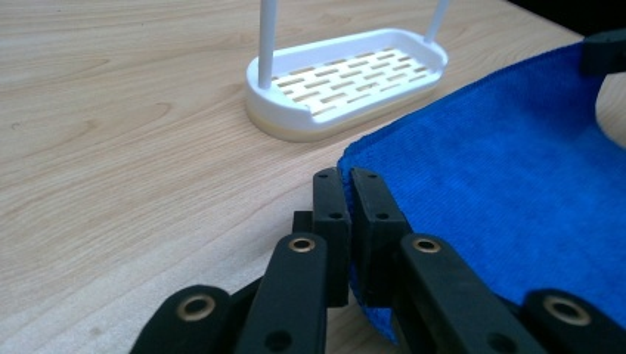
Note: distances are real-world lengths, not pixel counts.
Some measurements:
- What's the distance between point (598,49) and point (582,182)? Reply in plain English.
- As the crow flies, point (598,49) to point (582,182) is 0.088 metres.
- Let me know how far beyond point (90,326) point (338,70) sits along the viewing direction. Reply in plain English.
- The depth of point (338,70) exceeds that of point (90,326) by 0.121 metres.
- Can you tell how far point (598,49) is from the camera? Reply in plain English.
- Point (598,49) is at a depth of 0.209 metres.
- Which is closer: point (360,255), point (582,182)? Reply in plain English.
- Weighing point (360,255) against point (582,182) for camera distance, the nearer is point (360,255).
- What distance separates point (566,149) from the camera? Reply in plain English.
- The picture puts point (566,149) at a depth of 0.231 metres.
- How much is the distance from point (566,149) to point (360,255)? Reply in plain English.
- Point (566,149) and point (360,255) sit about 0.228 metres from each other.
